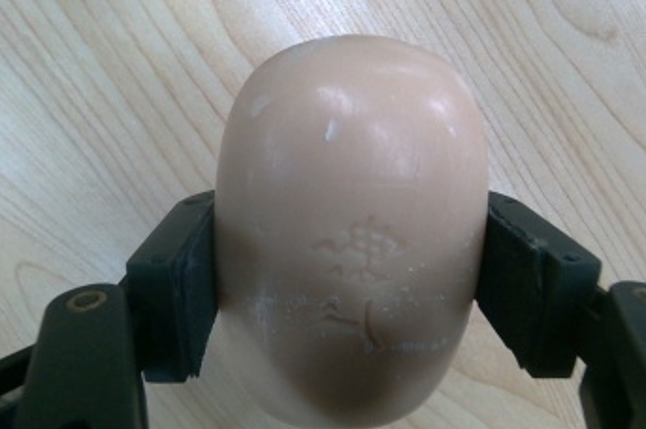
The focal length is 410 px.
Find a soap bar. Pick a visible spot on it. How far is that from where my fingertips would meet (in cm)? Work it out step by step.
Where the fingertips would meet: at (353, 230), depth ≈ 11.2 cm
Soap bar: at (353, 168), depth ≈ 7.2 cm
Forward = object depth - fingertip depth = 7.2 - 11.2 = -4.0 cm
Right of the fingertips ≈ -0.3 cm
Down from the fingertips ≈ -1.3 cm
Distance = √(forward² + right² + down²) = √((-4.0)² + (-0.3)² + (-1.3)²) = 4.2 cm
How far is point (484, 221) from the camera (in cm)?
8.6
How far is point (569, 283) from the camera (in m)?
0.069
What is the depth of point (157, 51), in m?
0.136
